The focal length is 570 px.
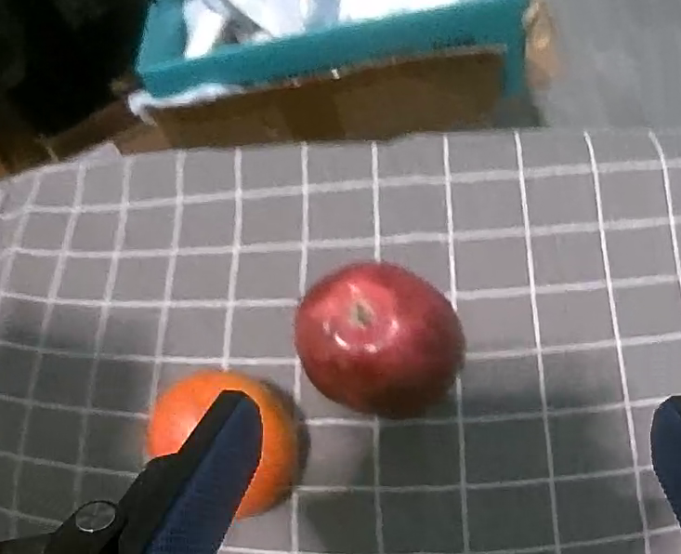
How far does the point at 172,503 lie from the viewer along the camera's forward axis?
0.083 meters

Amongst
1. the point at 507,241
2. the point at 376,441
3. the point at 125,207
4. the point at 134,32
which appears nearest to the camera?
the point at 376,441

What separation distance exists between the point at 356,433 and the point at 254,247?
119mm

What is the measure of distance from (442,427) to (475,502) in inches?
1.55

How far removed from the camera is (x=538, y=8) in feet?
1.414

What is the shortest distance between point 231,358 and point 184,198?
0.104 metres

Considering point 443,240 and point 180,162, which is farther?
point 180,162

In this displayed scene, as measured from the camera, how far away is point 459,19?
433 millimetres

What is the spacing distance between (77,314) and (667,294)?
0.332 meters

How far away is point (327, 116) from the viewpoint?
1.695ft

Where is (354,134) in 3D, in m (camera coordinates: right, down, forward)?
(0.011, -0.136, 0.540)

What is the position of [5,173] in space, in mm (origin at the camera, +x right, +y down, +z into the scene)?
(-603, -169, 879)

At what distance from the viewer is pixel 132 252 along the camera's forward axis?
335 mm

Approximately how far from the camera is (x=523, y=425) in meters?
0.252

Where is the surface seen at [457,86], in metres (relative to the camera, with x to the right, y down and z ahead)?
(0.104, -0.175, 0.499)

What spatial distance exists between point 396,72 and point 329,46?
66mm

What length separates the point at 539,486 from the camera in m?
0.236

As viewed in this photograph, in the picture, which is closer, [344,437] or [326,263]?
[344,437]

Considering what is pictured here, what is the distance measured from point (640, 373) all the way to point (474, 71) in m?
0.333

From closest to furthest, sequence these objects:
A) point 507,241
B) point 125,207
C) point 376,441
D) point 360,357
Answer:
point 360,357, point 376,441, point 507,241, point 125,207

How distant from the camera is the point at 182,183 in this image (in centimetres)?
34.0

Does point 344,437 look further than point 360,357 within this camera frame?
Yes

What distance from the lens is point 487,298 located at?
0.283 metres
